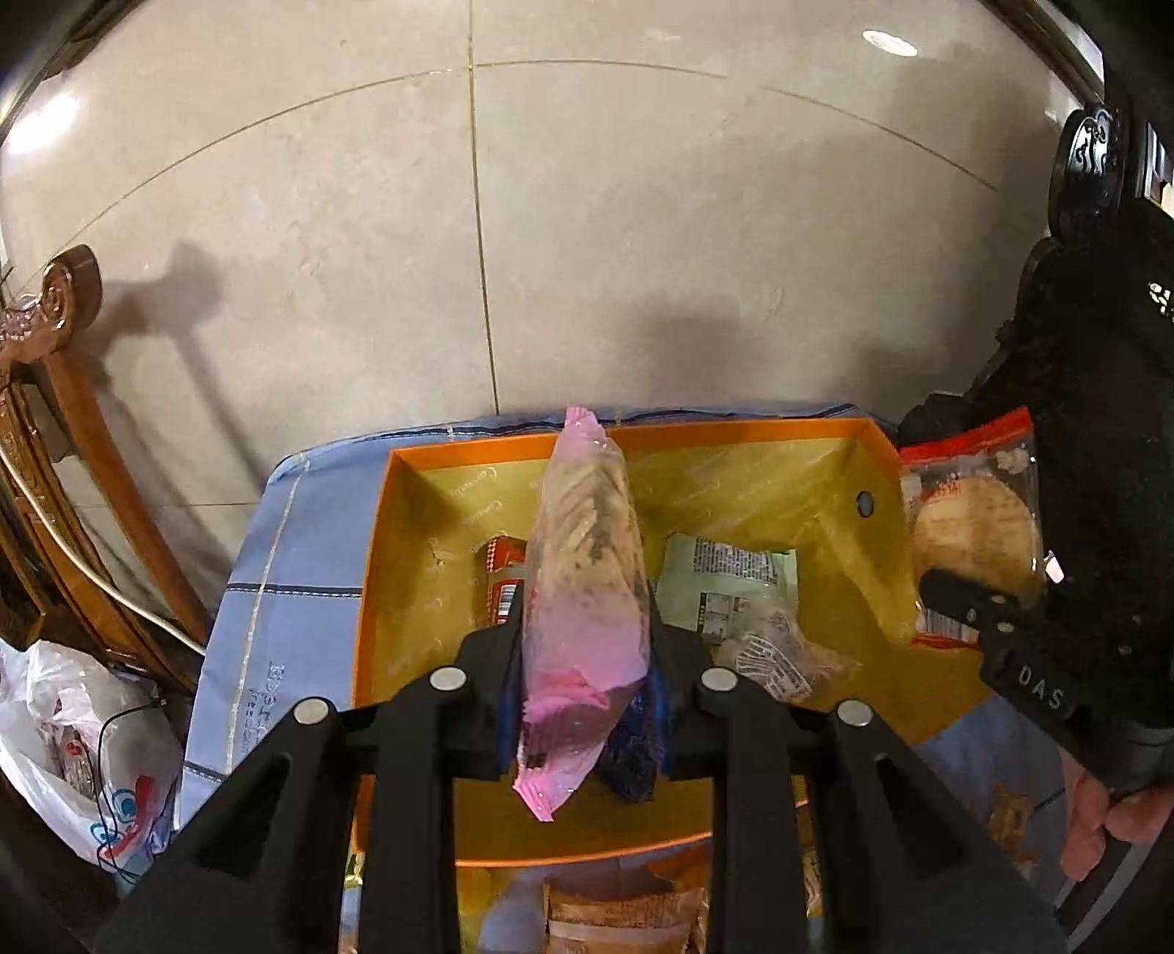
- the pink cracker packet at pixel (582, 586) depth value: 0.098 meters
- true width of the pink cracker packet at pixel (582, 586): 0.028 meters
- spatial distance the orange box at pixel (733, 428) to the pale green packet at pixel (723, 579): 0.104 meters
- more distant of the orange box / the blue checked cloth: the blue checked cloth
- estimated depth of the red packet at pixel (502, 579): 0.303 meters
